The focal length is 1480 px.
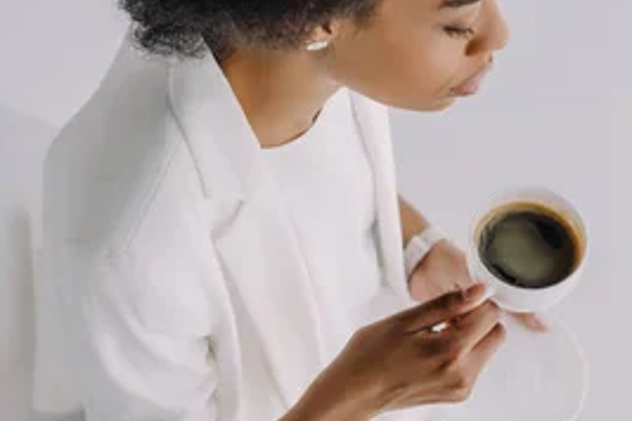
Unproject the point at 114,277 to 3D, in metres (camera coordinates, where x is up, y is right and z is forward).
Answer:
(-0.05, -0.15, 1.12)

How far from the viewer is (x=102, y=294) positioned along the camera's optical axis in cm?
112

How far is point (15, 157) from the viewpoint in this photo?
1.61 meters

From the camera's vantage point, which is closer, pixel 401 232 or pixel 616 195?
pixel 401 232

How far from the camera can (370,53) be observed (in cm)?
111

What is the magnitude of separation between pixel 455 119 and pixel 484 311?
990 millimetres

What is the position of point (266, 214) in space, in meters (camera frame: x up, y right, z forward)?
(0.00, -0.04, 1.21)

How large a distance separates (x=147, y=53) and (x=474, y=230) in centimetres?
30

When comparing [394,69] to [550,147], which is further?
[550,147]

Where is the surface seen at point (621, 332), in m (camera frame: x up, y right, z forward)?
(-0.17, 0.42, 2.02)

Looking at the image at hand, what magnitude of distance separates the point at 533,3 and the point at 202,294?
119 cm

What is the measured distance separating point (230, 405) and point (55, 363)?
19 cm

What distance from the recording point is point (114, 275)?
1114 mm

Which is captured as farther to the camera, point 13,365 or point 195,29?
point 13,365

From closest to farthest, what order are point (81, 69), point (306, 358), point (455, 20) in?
point (455, 20) < point (306, 358) < point (81, 69)

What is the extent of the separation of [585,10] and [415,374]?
1.18m

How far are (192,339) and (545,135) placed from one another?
105cm

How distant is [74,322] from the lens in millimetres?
1144

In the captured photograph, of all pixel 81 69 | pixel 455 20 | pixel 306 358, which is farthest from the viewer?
pixel 81 69

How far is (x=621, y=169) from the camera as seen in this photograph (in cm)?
213

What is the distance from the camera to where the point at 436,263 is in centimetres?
149

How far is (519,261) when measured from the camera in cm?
120

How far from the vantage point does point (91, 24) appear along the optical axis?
2.10m
